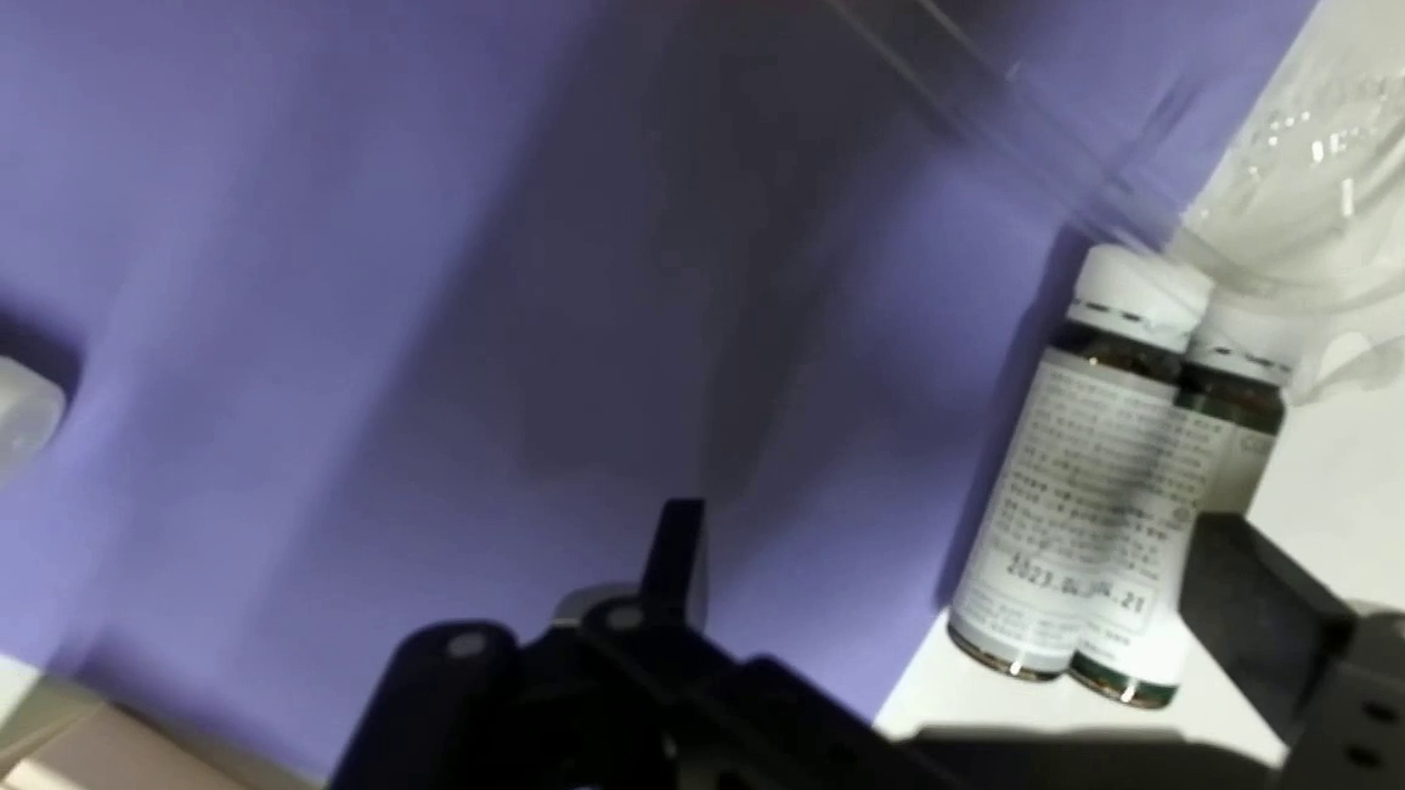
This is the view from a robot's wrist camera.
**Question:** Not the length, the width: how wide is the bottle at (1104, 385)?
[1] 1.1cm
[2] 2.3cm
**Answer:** 2

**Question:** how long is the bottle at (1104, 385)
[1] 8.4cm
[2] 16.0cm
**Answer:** 1

